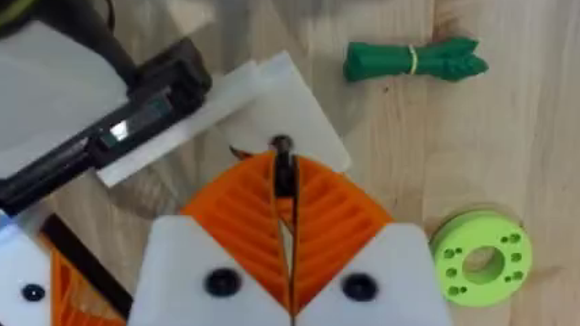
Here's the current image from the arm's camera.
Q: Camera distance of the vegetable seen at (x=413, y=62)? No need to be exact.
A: 36 centimeters
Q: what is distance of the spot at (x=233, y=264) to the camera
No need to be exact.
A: 12 centimeters
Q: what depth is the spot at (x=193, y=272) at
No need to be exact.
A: 12 centimeters
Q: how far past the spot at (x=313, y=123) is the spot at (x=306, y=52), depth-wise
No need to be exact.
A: 17 centimeters
